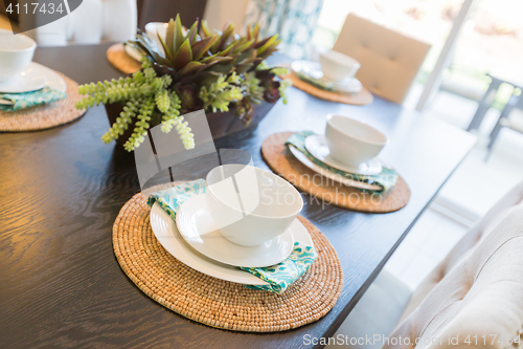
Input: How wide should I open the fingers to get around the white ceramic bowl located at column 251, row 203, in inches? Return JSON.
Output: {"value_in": 5.8}
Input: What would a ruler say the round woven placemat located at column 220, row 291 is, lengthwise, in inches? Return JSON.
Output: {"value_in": 13.3}
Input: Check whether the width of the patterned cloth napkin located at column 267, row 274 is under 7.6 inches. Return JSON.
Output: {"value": true}
